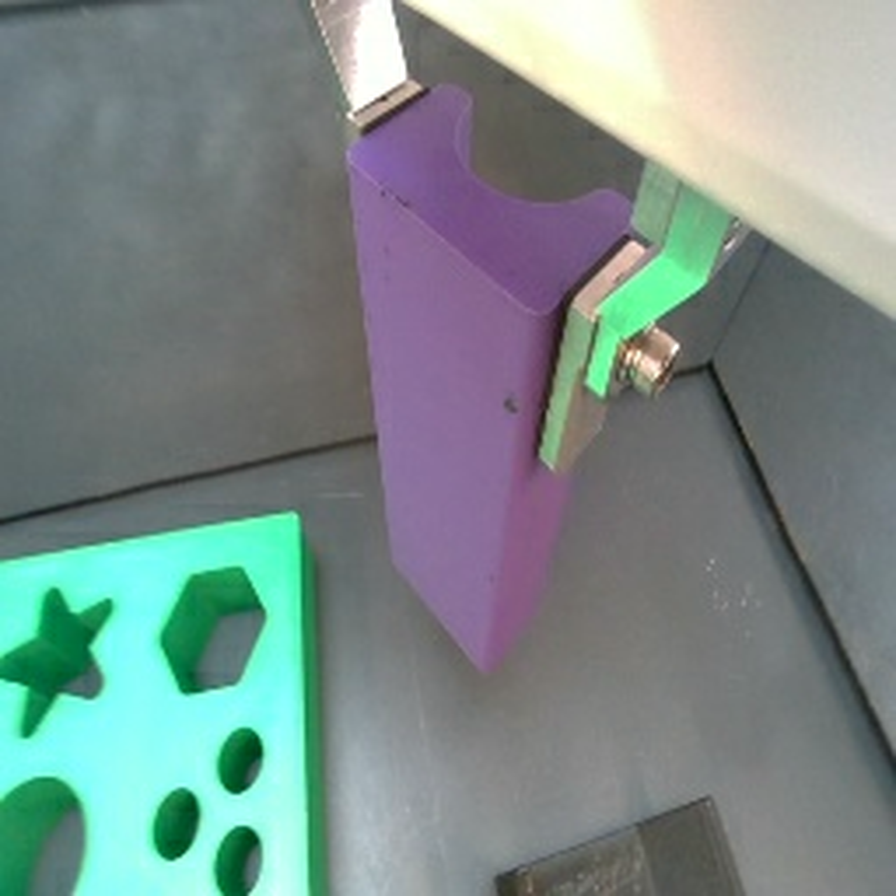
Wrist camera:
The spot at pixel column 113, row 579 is 4.9 centimetres above the tabletop.
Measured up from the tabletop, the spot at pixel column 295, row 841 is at 5.0 centimetres.
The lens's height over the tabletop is 32.0 centimetres.
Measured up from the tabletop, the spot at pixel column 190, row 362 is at 4.9 centimetres.
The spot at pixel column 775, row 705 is 0.0 centimetres above the tabletop.
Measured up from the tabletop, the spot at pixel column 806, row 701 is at 0.0 centimetres.
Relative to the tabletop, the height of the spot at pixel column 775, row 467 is 1.6 centimetres.
